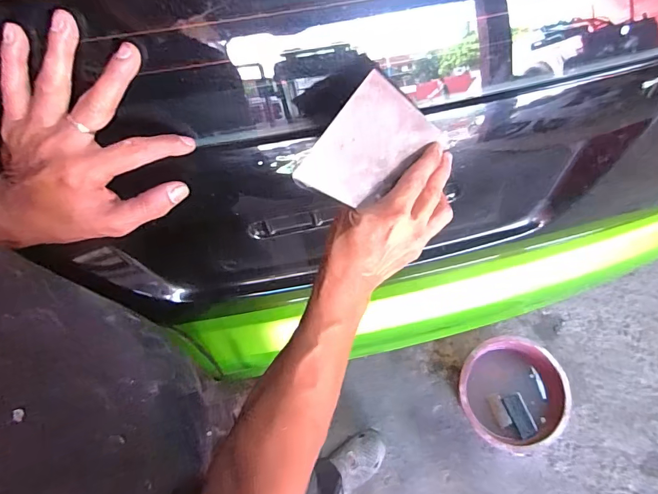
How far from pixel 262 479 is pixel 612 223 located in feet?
2.264

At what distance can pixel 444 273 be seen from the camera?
68.5 cm

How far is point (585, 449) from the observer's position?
1.164m

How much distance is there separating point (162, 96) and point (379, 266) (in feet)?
0.724

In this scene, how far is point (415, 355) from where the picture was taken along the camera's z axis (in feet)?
4.274

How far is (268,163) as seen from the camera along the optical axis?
0.375 meters

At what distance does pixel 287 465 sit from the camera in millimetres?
315

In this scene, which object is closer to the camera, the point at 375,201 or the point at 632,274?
the point at 375,201

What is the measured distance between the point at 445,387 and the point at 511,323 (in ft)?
1.066

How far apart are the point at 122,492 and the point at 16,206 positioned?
225mm

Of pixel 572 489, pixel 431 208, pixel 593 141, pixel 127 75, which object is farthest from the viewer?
pixel 572 489

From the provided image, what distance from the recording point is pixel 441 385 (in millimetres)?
1266

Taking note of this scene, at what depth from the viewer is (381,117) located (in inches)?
12.66

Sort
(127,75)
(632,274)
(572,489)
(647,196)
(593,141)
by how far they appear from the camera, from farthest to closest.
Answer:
(632,274) → (572,489) → (647,196) → (593,141) → (127,75)

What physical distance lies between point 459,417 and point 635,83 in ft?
3.674

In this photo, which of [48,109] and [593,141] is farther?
[593,141]

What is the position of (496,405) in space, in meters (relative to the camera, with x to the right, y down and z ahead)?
(0.470, 0.440, 1.085)

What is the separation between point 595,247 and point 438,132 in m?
0.492

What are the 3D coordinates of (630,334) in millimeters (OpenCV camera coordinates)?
(1039, 301, 1280)

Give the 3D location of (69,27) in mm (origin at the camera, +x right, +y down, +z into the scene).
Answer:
(-171, -147, 296)

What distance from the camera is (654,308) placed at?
1.304 metres

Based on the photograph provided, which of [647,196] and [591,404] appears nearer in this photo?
[647,196]

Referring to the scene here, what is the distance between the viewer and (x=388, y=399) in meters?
1.280
